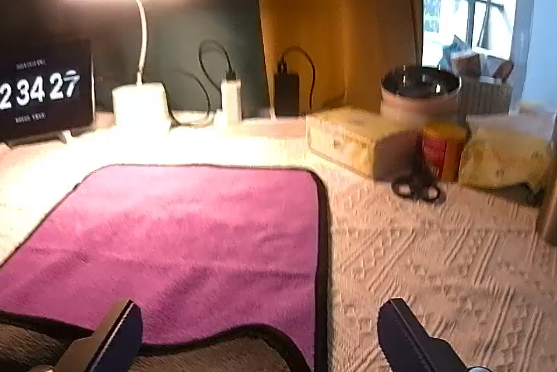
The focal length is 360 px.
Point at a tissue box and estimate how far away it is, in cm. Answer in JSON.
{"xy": [363, 142], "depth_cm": 40.5}
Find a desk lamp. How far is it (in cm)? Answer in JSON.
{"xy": [139, 105], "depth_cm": 55.1}
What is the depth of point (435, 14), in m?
1.931
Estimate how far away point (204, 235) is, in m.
0.324
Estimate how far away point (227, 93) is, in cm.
51.4
